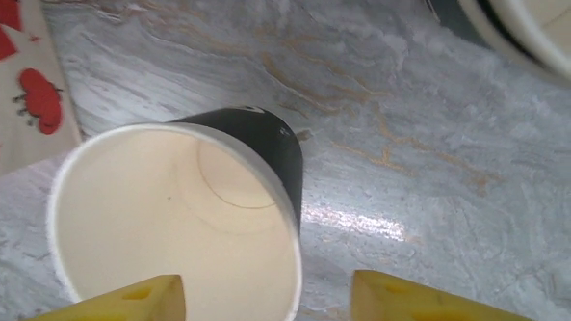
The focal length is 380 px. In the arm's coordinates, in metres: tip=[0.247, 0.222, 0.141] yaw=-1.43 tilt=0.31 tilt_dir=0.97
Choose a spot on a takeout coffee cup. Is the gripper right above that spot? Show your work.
Takeout coffee cup: at (193, 197)
Going straight down, the gripper lands at: (317, 158)
Error right in the image ≈ -0.067 m
Error up in the image ≈ -0.019 m
Image right, in the arm's axes = (cos(yaw), sin(yaw)) = (cos(-1.43), sin(-1.43)) = (0.140, -0.990)
Image up, in the arm's axes = (-sin(yaw), cos(yaw)) = (0.990, 0.140)
Move = error right × image right + error up × image up = -0.067 × (0.140, -0.990) + (-0.019) × (0.990, 0.140) = (-0.028, 0.064) m
Goal = tip + move = (0.247, 0.222) + (-0.028, 0.064) = (0.219, 0.286) m
Length of the move = √((-0.028)² + 0.064²) = 0.070 m
Lined up (within 0.02 m)? 0.070 ≥ 0.02, so no
